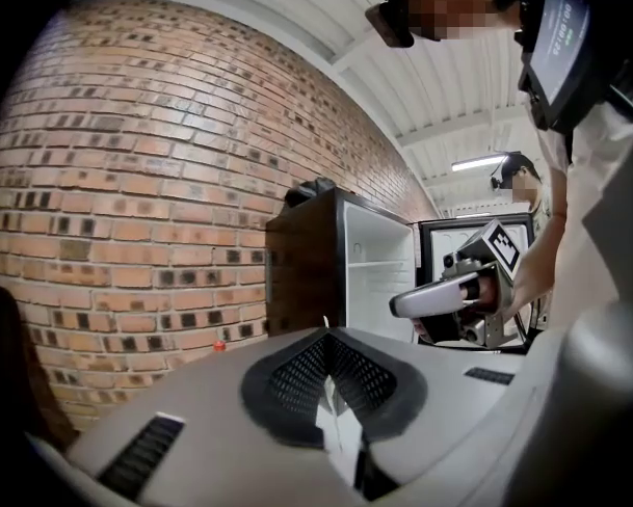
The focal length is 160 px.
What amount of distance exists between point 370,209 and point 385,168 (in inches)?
50.42

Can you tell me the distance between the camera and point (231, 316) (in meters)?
0.433

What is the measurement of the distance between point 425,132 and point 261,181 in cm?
259.2

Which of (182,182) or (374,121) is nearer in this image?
(182,182)

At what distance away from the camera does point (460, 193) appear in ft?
8.352

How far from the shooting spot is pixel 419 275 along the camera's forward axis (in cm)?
47.4

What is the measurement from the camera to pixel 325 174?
725mm

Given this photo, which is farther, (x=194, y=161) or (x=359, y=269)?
(x=359, y=269)

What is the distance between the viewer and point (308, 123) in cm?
65.1

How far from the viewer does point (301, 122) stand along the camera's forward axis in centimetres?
62.3

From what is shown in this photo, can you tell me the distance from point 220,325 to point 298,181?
1.946 feet

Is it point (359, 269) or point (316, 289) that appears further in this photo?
point (359, 269)

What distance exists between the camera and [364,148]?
1022mm

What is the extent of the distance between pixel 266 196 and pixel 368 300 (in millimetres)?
564

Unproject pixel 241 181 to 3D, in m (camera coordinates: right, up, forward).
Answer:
(-0.244, 0.233, 0.459)

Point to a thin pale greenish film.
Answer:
(337,428)

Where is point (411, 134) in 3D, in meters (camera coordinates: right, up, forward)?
(1.409, 1.793, 1.786)

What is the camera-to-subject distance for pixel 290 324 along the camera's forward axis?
38.5 centimetres

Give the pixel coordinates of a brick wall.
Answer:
[136,196]
